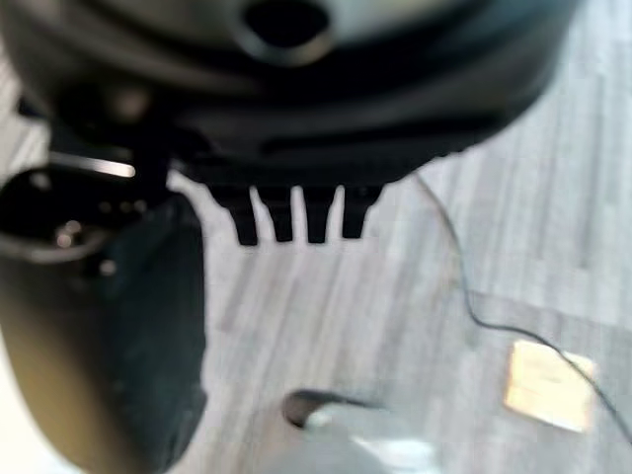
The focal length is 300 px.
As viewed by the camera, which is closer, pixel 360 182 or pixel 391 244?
pixel 360 182

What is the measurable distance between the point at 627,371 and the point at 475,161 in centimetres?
44.2

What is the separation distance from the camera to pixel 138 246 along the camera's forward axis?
6.7cm

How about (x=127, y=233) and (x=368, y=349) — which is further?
(x=368, y=349)

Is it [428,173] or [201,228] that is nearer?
[201,228]

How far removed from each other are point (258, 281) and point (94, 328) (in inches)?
23.81

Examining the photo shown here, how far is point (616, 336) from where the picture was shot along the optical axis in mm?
485

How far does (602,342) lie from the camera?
48.8 centimetres

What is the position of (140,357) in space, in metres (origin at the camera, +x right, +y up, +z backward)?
(-0.044, -0.028, -0.075)

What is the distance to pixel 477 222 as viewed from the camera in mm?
588

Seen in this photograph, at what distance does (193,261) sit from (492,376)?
1.922ft

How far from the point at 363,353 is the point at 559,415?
1.046 feet

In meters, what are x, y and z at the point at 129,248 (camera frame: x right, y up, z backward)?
(-0.041, 0.000, -0.066)

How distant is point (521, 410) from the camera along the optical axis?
0.488 metres

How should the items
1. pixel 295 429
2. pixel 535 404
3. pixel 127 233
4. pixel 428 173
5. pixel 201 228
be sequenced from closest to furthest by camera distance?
pixel 127 233, pixel 201 228, pixel 535 404, pixel 295 429, pixel 428 173

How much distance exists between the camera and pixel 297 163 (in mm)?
68

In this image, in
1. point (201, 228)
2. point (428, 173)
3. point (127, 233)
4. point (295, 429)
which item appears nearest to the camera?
point (127, 233)

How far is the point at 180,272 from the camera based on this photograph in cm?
8.1

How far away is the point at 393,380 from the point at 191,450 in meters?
0.411

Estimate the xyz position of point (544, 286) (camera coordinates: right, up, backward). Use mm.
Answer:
(408, -71, -531)

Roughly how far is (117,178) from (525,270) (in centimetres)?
64.5

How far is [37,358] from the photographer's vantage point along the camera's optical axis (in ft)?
0.214

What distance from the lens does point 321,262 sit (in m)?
0.639
